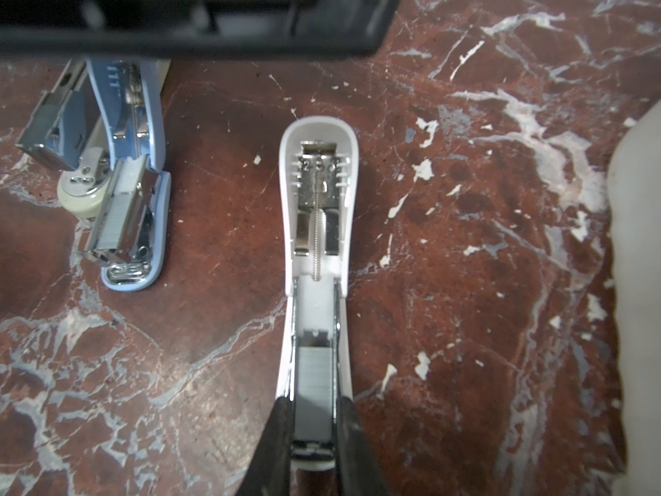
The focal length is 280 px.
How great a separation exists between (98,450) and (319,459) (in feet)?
0.30

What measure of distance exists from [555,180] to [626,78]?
6.7 centimetres

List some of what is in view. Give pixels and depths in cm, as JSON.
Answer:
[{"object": "white stapler", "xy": [316, 202], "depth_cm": 10.3}, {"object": "grey staple strip", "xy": [314, 378], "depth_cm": 9.4}]

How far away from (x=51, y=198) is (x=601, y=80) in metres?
0.29

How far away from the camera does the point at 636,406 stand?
9.1 centimetres

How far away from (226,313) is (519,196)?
5.40 inches

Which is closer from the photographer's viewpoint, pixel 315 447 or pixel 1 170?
pixel 315 447

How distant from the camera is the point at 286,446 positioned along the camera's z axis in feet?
0.23

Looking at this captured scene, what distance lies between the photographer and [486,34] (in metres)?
0.16

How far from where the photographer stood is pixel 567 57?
0.504 feet

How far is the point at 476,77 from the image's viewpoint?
153mm

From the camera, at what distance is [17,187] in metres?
0.15

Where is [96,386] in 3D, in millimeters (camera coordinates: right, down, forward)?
(-100, 55, 111)

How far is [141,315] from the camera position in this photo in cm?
12.0

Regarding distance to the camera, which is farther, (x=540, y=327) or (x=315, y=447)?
(x=540, y=327)

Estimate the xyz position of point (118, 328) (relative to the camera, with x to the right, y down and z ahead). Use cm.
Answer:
(-9.6, 3.4, 11.9)

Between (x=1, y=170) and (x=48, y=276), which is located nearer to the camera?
(x=48, y=276)

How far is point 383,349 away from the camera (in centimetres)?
11.1
